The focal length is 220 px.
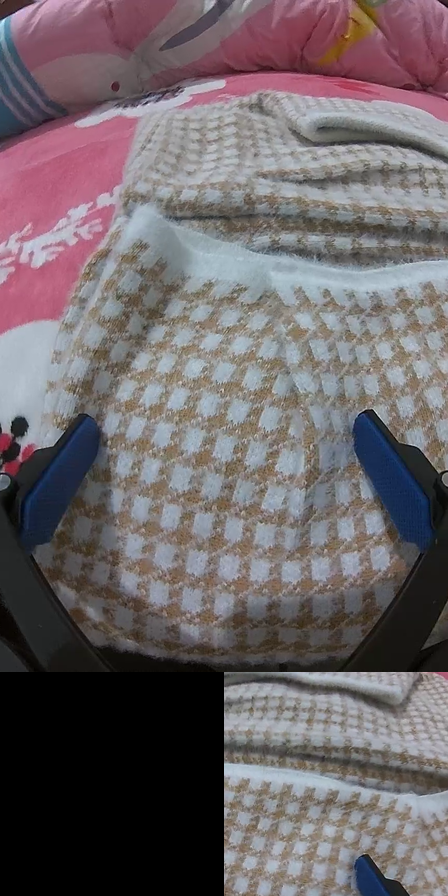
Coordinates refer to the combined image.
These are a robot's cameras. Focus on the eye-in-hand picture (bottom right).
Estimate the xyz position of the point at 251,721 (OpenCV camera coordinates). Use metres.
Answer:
(-0.064, -0.051, 0.160)

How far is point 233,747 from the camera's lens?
14.7cm

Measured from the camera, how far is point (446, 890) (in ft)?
0.38

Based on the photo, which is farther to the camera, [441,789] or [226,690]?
[226,690]

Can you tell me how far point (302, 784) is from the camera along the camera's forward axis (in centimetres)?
13.0

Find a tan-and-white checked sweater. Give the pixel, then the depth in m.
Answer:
[290, 814], 0.122 m

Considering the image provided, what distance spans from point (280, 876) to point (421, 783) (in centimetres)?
11.4

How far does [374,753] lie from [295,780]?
0.180 feet

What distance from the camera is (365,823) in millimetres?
128

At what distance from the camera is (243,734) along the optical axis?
144 millimetres

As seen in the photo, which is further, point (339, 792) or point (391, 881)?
point (339, 792)

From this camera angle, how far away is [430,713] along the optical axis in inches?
7.97

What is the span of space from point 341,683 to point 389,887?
6.88 inches

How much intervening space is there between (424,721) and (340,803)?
126mm

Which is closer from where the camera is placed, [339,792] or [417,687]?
[339,792]

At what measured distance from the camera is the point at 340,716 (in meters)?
0.17

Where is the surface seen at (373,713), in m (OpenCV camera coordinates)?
(0.036, -0.061, 0.186)

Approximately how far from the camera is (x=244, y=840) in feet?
0.36

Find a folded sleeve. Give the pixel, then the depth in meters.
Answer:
(308, 675), 0.195 meters
